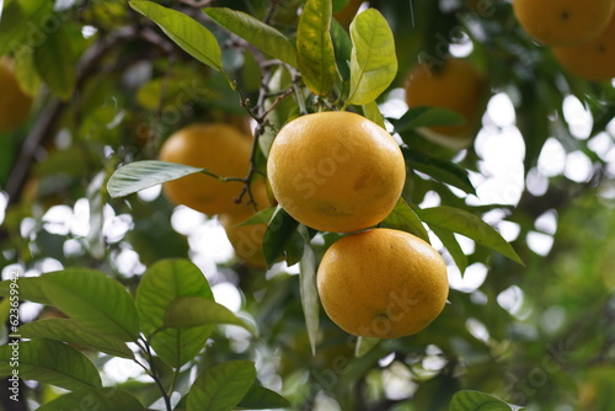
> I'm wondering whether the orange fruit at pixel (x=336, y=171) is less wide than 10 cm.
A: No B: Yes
B
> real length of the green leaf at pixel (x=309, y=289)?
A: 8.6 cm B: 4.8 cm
A
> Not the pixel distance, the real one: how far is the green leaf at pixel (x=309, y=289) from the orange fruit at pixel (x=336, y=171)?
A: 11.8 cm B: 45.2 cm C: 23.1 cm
A
